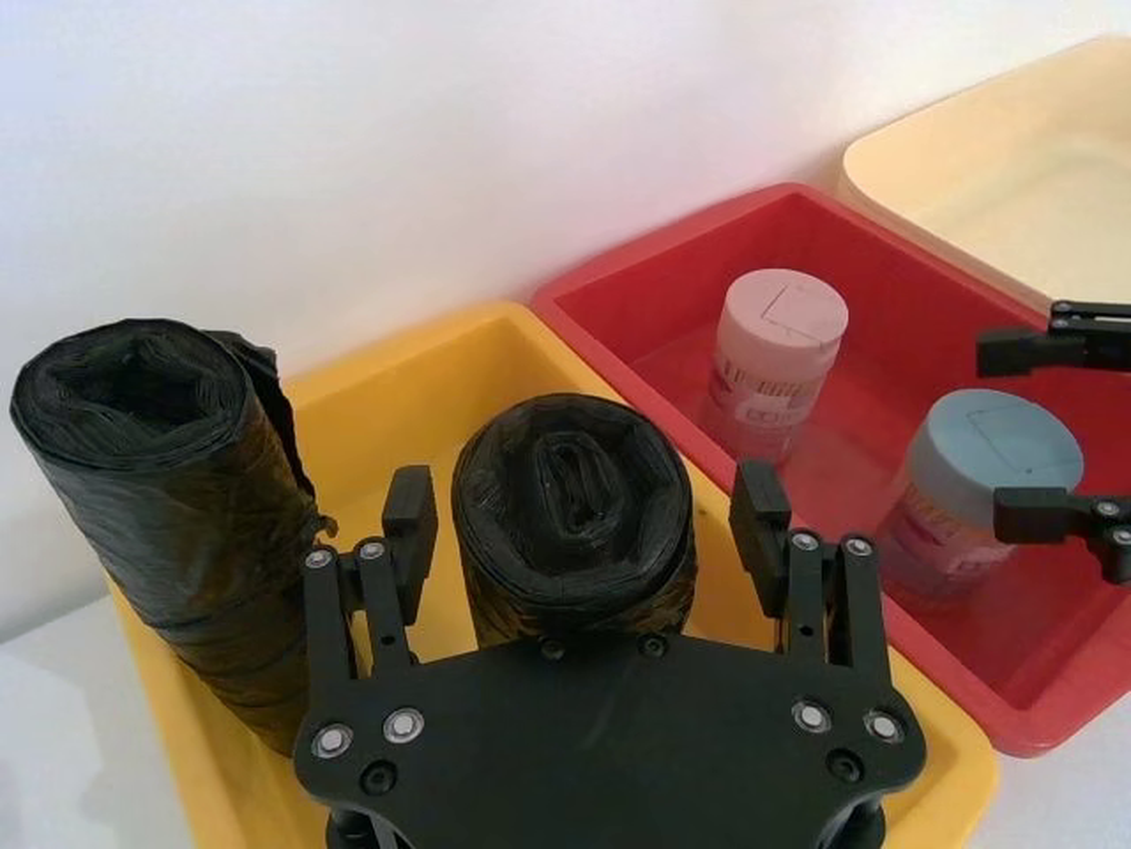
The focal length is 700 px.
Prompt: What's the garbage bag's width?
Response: Close to 0.048 metres.

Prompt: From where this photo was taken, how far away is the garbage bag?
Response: Roughly 0.133 metres.

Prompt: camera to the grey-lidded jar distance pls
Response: Roughly 0.231 metres.

